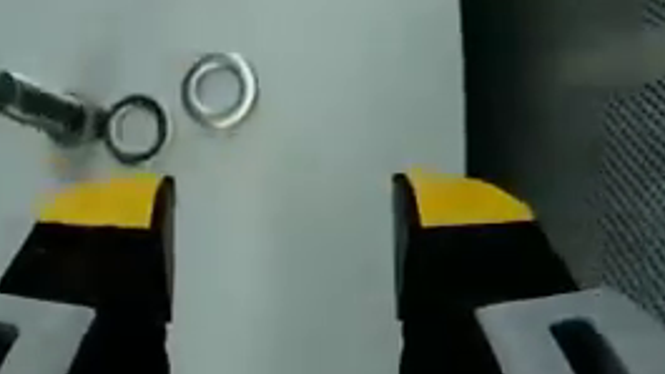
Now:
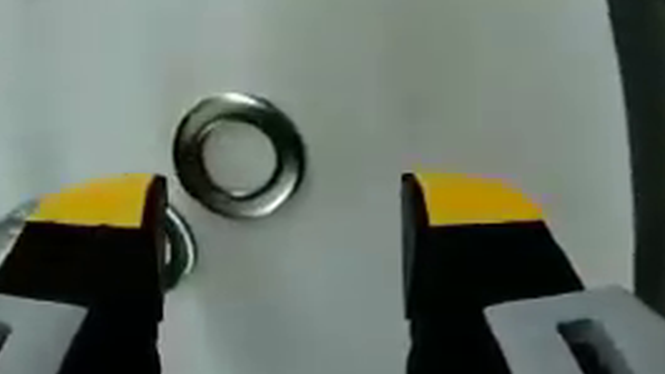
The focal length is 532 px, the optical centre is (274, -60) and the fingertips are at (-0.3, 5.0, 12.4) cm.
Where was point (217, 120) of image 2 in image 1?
[214, 66]
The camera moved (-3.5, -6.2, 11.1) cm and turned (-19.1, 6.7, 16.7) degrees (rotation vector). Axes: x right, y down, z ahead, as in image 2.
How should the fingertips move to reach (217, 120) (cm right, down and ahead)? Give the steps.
Match in image 1: (214, 66)
Lens distortion: small
Without the rotation = (214, 66) rotated by (19.1, -6.7, -16.7) degrees = (166, -90)
Parallax in y = -90 - 120 = -210 px
Pixels from centre = -90 - (-60) = -30 px
Depth = (focal length · move down - pixels from centre · move ahead) / parallax = (532 · (-6.2) - (-30) · 11.1) / (-210) = (-3298.4 - (-333)) / (-210) = -2965.4 / (-210) = 14.1 cm
Right of the camera ≈ -1.6 cm
Down from the camera ≈ 5.0 cm
Offset = (right, down, depth) - fingertips = (-1.6, 5.0, 14.1) - (-0.3, 5.0, 12.4) = (-1.3, 0.0, 1.7) cm
Would closing now pinch that exact spot? no
